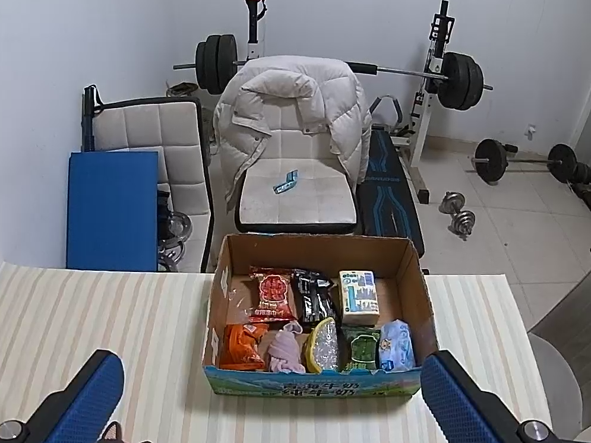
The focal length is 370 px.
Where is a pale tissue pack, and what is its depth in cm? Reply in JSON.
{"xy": [359, 297], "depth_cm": 59.5}
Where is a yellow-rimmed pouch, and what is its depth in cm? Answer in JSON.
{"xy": [323, 346], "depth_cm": 55.3}
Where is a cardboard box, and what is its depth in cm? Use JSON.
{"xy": [417, 282], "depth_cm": 56.4}
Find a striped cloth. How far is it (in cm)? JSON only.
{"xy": [60, 348], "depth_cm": 57.3}
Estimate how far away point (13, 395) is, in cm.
49.6
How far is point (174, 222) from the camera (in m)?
1.181
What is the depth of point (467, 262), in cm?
157.7
